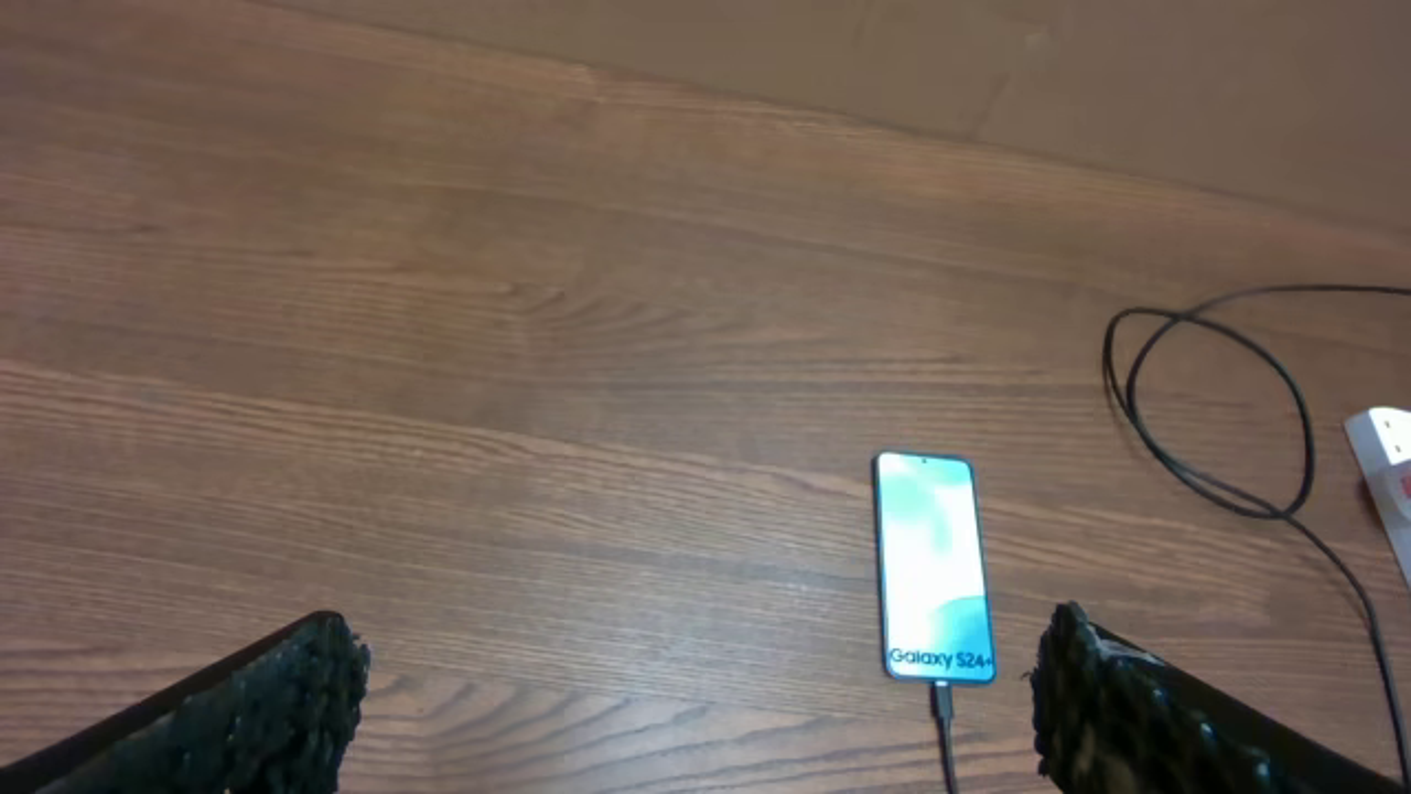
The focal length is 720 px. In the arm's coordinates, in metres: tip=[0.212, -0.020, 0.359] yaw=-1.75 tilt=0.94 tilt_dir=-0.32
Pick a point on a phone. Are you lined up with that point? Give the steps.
Phone: at (938, 631)
Where the gripper would land if lowered straight down: (580, 735)
Error right in the image ~ 0.230 m
Error up in the image ~ 0.066 m
Image right, in the arm's axes = (cos(yaw), sin(yaw)) = (cos(-1.75), sin(-1.75)) = (-0.178, -0.984)
Image up, in the arm's axes = (-sin(yaw), cos(yaw)) = (0.984, -0.178)
Move = error right * image right + error up * image up = 0.230 * (-0.178, -0.984) + 0.066 * (0.984, -0.178) = (0.024, -0.238) m
Target = tip + move = (0.212, -0.020) + (0.024, -0.238) = (0.236, -0.258) m
Length of the move = sqrt(0.024**2 + (-0.238)**2) = 0.239 m
Lined up (within 0.02 m)? 0.239 >= 0.02, so no
